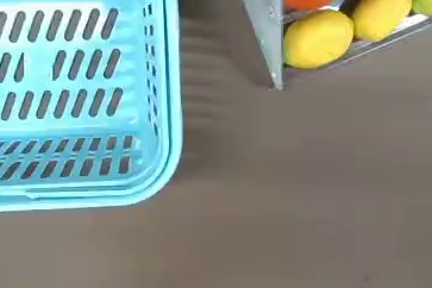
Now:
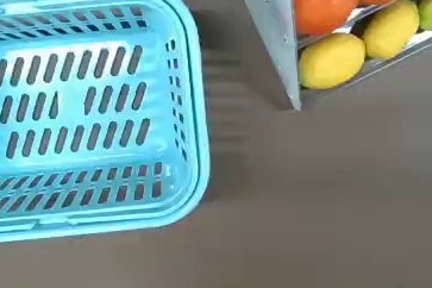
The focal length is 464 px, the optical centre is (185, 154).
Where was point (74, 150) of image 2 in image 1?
[39, 117]
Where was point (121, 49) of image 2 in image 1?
[96, 11]
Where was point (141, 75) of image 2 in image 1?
[115, 41]
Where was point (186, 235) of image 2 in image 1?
[154, 212]
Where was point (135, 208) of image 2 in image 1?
[99, 184]
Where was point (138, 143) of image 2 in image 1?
[109, 114]
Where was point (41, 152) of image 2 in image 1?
[3, 118]
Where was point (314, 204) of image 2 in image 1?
[289, 187]
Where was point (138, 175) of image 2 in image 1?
[106, 148]
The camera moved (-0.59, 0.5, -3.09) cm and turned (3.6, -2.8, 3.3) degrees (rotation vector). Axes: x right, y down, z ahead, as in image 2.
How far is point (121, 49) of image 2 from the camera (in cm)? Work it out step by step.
Match in image 1: (96, 11)
Lens distortion: small
Without the rotation = (96, 11) rotated by (-3.6, 2.8, -3.3) degrees = (114, 48)
Parallax in x = 114 − 121 = -7 px, too small to triangulate
Estimated depth ≈ 59.3 cm
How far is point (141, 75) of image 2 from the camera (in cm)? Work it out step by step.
Match in image 1: (115, 41)
Lens distortion: small
Without the rotation = (115, 41) rotated by (-3.6, 2.8, -3.3) degrees = (133, 76)
Parallax in x = 133 − 141 = -8 px, too small to triangulate
Estimated depth ≈ 59.9 cm
